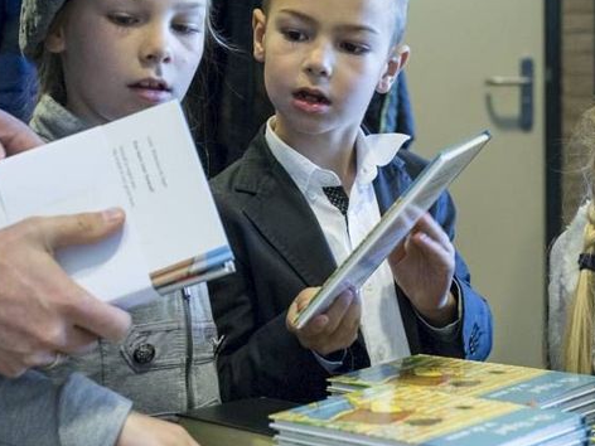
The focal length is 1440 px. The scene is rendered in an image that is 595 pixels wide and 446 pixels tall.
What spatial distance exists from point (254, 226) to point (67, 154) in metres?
0.70

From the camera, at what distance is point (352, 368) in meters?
2.07

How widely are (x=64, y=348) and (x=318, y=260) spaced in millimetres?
693

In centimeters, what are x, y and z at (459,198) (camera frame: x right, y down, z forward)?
(60, -9, 537)

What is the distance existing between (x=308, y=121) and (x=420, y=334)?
38 cm

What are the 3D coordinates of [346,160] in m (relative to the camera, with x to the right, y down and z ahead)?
(0.08, -0.10, 2.25)

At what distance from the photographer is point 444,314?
1940 mm

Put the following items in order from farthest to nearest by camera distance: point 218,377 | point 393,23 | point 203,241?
point 393,23 > point 218,377 > point 203,241

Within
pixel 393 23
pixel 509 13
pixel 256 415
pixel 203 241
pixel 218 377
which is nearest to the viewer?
pixel 203 241

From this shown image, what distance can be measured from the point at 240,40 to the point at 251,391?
1.79m

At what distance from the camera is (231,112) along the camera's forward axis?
3583 mm

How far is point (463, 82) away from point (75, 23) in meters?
3.48

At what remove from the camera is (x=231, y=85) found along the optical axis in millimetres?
3541

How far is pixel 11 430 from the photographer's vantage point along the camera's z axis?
157 cm

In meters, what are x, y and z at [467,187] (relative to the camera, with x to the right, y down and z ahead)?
(0.64, -0.13, 5.40)

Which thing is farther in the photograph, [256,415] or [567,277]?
[567,277]

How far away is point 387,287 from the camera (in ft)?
6.85

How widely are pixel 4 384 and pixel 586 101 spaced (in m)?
4.08

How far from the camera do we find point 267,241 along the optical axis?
2091mm

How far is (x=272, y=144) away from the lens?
2.19 m

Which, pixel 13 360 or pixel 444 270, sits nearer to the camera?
pixel 13 360

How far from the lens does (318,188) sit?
217 centimetres

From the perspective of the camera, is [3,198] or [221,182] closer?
[3,198]
